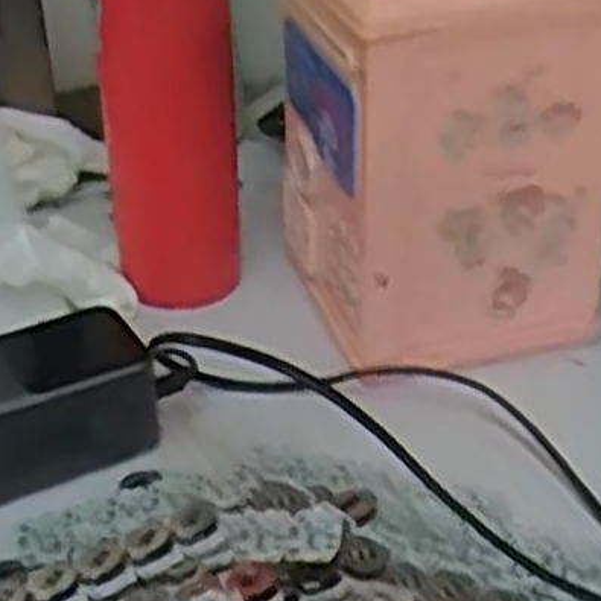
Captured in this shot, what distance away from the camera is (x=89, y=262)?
0.616m

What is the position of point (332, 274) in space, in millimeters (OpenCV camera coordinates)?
(15, -12, 587)

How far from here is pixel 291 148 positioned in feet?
2.008

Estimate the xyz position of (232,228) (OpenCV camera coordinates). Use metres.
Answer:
(-0.037, -0.038, 0.642)

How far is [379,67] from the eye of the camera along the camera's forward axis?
0.486 meters

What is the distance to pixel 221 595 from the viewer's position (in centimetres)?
39.3

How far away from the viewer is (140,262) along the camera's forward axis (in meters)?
0.621

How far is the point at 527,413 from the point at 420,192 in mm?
107

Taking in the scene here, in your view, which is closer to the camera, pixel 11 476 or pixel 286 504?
pixel 286 504

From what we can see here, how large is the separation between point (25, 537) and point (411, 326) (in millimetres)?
203

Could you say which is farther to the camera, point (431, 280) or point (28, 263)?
point (28, 263)

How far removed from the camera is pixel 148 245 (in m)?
0.619

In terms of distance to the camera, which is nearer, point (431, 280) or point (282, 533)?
point (282, 533)

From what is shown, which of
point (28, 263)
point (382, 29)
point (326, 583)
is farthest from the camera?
point (28, 263)

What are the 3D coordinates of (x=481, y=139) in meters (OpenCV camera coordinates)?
(0.077, -0.069, 0.522)

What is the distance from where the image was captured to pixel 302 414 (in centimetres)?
54.7

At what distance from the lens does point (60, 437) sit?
50.1cm

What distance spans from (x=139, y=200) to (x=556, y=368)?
0.220 metres

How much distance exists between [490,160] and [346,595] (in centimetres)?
21.0

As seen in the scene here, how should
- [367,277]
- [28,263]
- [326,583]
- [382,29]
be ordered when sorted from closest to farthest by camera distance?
[326,583] < [382,29] < [367,277] < [28,263]

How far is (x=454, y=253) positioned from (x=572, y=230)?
55 millimetres

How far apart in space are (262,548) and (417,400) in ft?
0.449

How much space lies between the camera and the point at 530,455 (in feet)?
1.662
